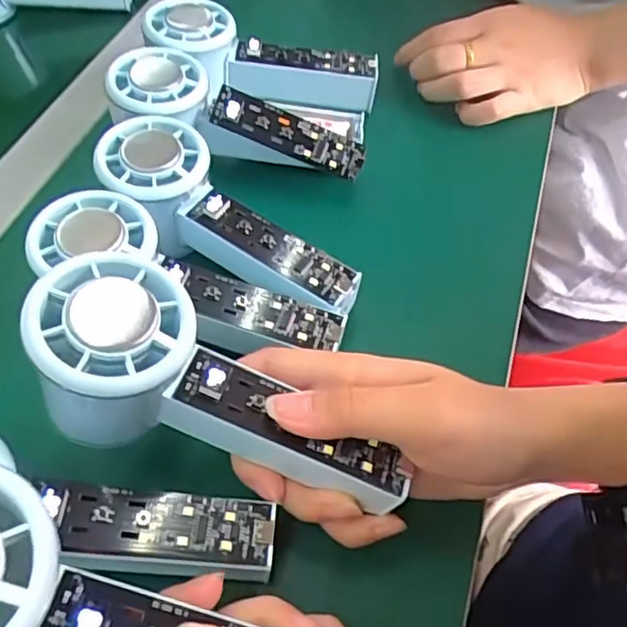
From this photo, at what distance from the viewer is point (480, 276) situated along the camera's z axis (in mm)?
513

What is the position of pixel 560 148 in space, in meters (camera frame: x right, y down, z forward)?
(0.192, -0.128, 0.474)

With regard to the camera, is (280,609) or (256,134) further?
(256,134)

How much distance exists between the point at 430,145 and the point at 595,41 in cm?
12.6

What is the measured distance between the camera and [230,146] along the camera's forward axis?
0.368 m

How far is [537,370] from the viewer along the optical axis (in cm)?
67.5

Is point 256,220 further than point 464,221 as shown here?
No

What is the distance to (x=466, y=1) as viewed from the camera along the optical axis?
526 millimetres

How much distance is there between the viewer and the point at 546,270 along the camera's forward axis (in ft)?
1.706

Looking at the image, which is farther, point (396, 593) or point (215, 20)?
point (215, 20)

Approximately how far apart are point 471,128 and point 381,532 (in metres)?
0.287

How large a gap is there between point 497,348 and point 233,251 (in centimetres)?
31.8

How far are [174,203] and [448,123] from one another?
0.685 feet

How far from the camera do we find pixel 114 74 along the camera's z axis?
35.1cm

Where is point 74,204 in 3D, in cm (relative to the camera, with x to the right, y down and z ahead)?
(-11.5, -5.2, 29.3)

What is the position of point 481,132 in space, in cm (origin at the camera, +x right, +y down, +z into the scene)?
(11.5, -12.4, 41.7)

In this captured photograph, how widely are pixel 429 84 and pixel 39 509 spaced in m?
0.358

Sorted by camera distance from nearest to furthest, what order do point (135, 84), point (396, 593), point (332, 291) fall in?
point (396, 593) < point (332, 291) < point (135, 84)

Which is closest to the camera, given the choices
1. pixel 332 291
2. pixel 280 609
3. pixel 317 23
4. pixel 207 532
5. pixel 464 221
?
pixel 280 609

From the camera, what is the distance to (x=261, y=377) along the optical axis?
0.239m

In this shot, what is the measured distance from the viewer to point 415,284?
52.1cm

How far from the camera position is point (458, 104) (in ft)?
1.347

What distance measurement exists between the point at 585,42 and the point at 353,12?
0.823 feet
